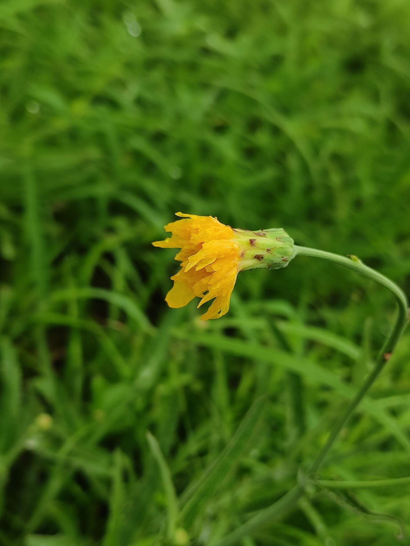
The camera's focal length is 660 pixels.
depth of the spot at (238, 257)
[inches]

The depth is 5.6 inches.

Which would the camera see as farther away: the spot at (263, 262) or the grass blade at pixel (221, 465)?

The grass blade at pixel (221, 465) is further.

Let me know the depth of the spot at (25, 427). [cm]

That's 22.1 centimeters.

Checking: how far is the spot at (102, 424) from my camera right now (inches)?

I'd say 8.8 inches.

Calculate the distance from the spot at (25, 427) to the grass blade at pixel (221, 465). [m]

0.085 meters

